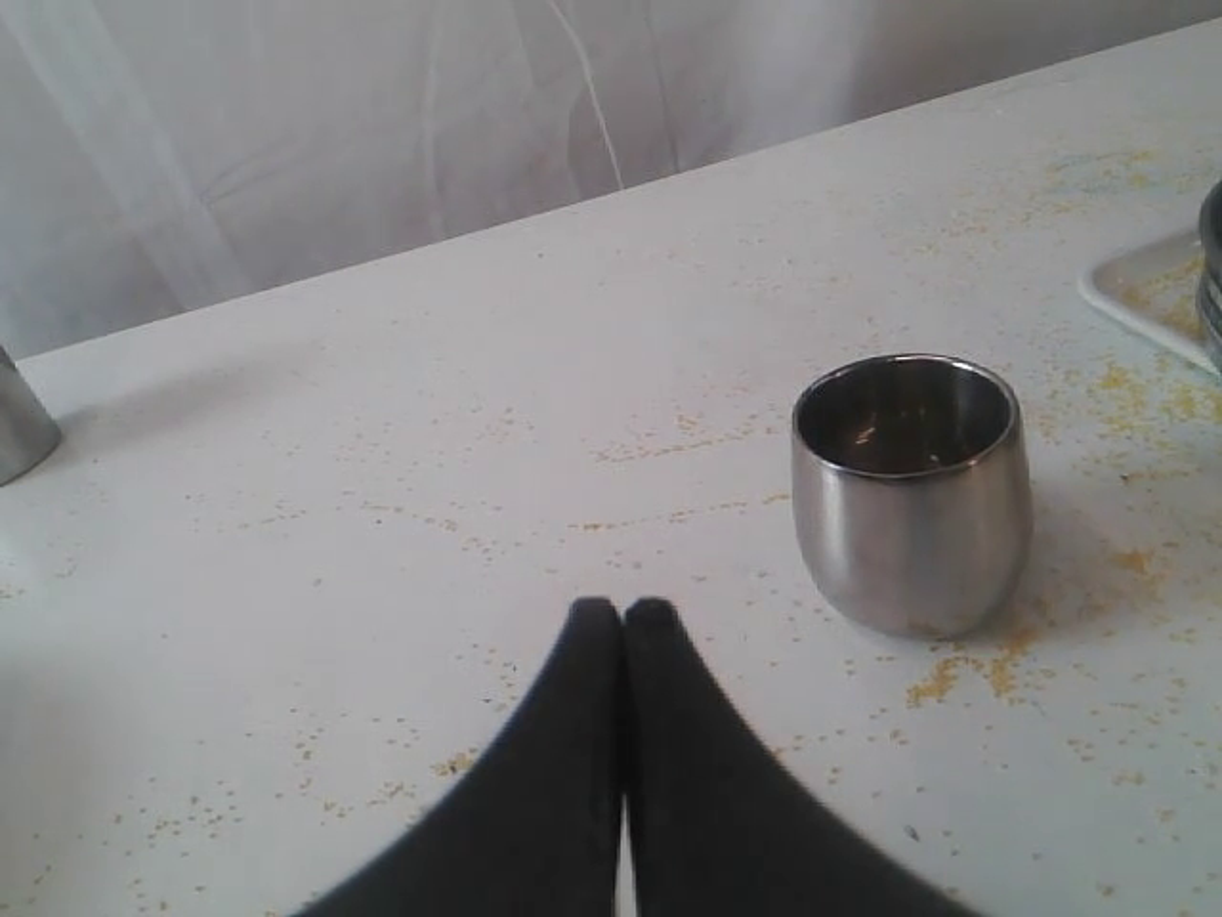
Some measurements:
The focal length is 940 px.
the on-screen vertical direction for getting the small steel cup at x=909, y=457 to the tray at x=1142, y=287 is up
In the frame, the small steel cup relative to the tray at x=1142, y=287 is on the left.
